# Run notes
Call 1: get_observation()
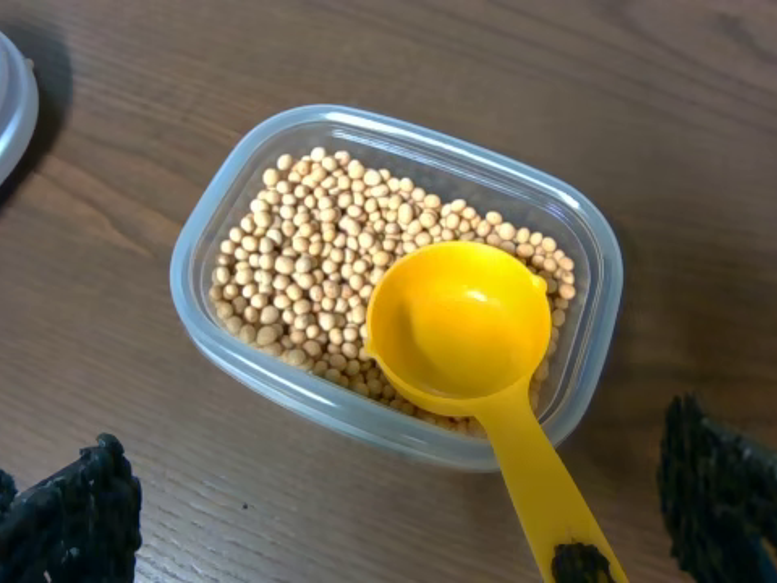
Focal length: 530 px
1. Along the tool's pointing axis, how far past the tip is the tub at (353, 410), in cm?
7.1 cm
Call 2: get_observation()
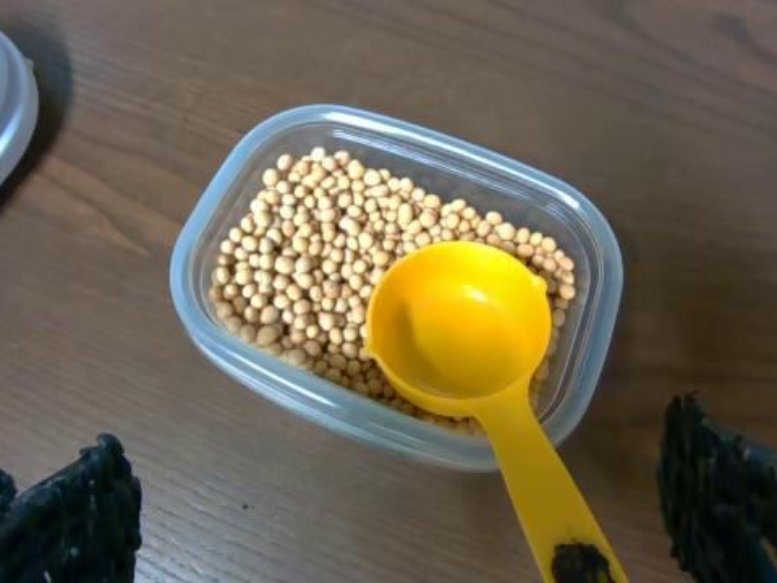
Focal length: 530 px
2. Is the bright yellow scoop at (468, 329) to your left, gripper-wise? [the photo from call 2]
no
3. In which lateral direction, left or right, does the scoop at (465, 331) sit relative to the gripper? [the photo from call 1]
right
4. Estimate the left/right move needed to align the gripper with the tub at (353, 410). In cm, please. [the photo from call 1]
0.9 cm to the left
